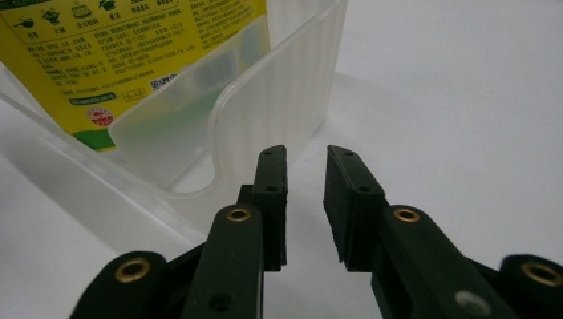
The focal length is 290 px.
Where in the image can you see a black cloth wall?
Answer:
not visible
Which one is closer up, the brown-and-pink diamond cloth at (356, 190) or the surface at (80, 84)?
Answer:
brown-and-pink diamond cloth not found
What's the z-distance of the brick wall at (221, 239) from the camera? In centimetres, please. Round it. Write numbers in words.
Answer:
not in this picture
